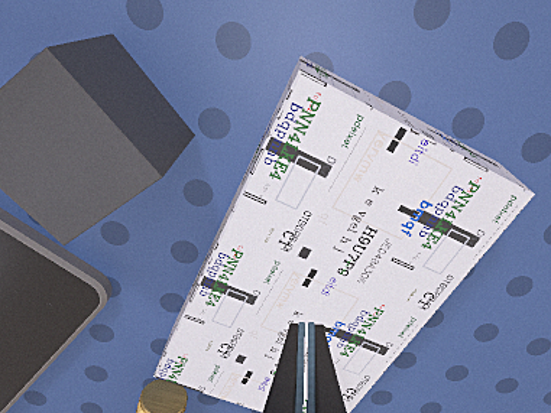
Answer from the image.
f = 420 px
### Report the depth value at the box at <336, 241>. Measure in inches. Reply in plain English.
That's 4.9 in.

### what depth is the cube at <74, 135> at
Measure in inches. Reply in plain English.
Maybe 4.1 in.

### Let me know whether pixel <543, 285> is farther from the camera than 15 in. (Y/N)
N

### what depth is pixel <440, 172> at
Measure in inches. Reply in plain English.
4.4 in from the camera.

